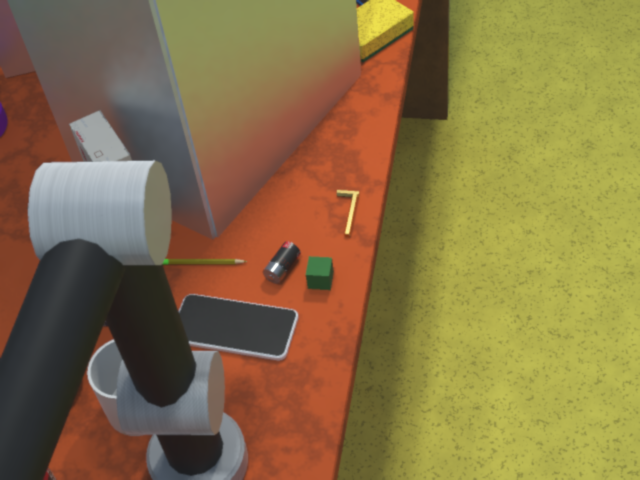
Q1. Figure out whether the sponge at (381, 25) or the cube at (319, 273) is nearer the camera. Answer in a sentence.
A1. Pretty sure it's the cube.

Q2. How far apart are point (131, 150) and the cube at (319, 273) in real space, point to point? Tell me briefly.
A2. approx 0.28 metres

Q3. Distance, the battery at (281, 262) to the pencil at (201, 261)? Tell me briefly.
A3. ~0.11 metres

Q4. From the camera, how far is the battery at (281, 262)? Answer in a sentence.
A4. It's about 1.24 metres away.

